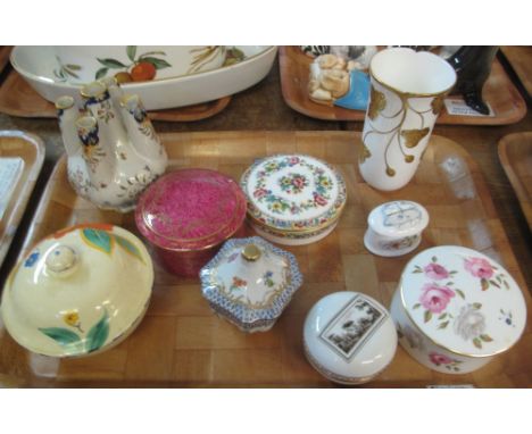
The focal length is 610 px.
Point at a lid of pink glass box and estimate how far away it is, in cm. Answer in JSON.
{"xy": [190, 209], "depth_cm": 56.4}
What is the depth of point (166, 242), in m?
0.54
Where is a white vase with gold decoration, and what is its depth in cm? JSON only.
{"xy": [401, 114], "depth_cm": 57.5}
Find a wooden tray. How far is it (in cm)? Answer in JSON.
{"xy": [301, 101], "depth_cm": 75.0}
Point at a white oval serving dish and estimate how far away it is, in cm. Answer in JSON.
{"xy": [154, 89], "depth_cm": 69.2}
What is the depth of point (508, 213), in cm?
65.4
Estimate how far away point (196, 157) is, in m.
0.68
